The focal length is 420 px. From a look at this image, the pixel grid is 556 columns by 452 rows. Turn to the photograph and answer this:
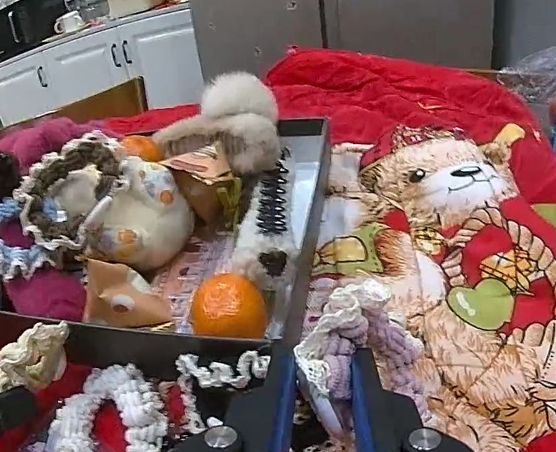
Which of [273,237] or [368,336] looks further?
[273,237]

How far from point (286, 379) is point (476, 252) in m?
0.168

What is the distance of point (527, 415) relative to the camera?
5.65 inches

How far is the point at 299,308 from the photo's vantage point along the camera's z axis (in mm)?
190

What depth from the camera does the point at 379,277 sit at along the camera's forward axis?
227 millimetres

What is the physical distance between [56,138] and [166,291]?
150 mm

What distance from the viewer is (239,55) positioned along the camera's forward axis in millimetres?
1184

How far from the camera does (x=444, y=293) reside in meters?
0.207

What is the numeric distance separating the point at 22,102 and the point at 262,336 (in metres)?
2.157

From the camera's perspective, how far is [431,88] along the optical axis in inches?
16.26

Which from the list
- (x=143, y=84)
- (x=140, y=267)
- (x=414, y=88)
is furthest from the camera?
(x=143, y=84)

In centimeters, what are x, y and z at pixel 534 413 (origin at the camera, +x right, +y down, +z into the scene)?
(11.0, 8.2, 14.3)

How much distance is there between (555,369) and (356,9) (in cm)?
112.9

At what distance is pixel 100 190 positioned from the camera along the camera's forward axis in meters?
0.220

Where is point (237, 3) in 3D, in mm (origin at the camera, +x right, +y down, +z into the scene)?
(-130, -645, 1084)

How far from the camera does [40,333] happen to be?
6.45 inches

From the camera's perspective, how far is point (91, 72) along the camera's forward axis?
165.2 cm

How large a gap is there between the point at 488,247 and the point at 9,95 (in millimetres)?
2248

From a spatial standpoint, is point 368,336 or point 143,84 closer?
point 368,336

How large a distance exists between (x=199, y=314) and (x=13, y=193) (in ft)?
0.455

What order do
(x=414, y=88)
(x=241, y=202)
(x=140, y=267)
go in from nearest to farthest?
(x=140, y=267)
(x=241, y=202)
(x=414, y=88)

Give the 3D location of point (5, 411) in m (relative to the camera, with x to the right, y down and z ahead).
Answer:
(-0.127, 0.081, 0.145)

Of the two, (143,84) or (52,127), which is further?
(143,84)
